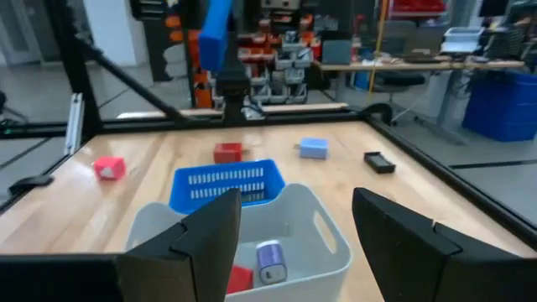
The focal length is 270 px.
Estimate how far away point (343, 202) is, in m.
0.419
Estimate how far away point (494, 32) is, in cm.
423.9
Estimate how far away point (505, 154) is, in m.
2.390
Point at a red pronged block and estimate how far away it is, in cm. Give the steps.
Location: (109, 164)
Edges: (109, 157), (109, 179)
Size in the image = 179 − 157 = 22 px
Real size ≈ 3.9 cm
Distance from the camera = focal length × real size ÷ size in the image = 270 × 3.9 ÷ 22 = 47.9 cm
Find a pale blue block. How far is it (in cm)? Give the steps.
Location: (314, 146)
Edges: (299, 147), (327, 149)
Size in the image = √((327 − 299)² + (149 − 147)²) = 28 px
Real size ≈ 5.5 cm
Distance from the camera = focal length × real size ÷ size in the image = 270 × 5.5 ÷ 28 = 53.0 cm
